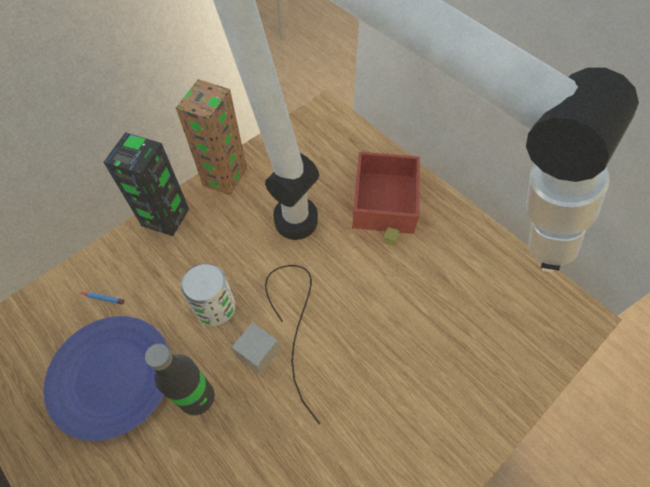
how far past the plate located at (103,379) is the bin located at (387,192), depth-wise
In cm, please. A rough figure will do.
20 cm.
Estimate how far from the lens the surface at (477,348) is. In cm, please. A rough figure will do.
88 cm.
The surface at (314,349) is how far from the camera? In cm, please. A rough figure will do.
88 cm.
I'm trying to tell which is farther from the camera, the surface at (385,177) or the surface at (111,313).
The surface at (385,177).
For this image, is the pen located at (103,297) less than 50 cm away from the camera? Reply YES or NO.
NO.
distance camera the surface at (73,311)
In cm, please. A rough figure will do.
92 cm.
